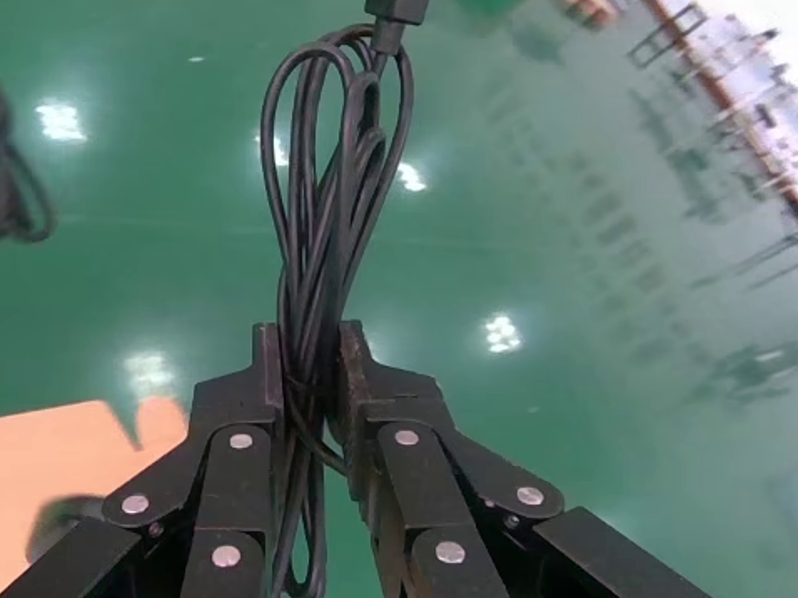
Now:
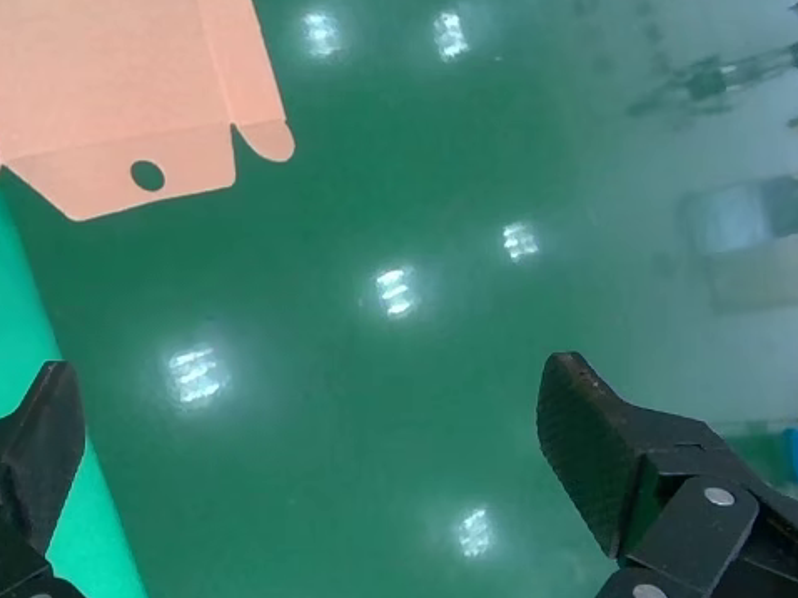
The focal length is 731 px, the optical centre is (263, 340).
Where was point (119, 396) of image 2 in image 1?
out of view
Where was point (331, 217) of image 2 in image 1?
out of view
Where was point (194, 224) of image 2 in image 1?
out of view
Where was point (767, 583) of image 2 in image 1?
on the gripper
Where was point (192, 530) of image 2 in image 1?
out of view
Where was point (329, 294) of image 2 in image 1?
out of view
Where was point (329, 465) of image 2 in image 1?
out of view
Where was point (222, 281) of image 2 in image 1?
out of view
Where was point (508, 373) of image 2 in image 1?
out of view
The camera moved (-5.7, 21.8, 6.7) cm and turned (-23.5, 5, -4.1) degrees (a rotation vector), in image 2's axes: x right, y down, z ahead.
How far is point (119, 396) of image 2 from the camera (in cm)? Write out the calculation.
In image 1: out of view, so can't triangulate
Depth by eye ~ 50.5 cm
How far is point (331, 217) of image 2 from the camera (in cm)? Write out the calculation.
In image 1: out of view, so can't triangulate
Depth by eye ~ 68.1 cm
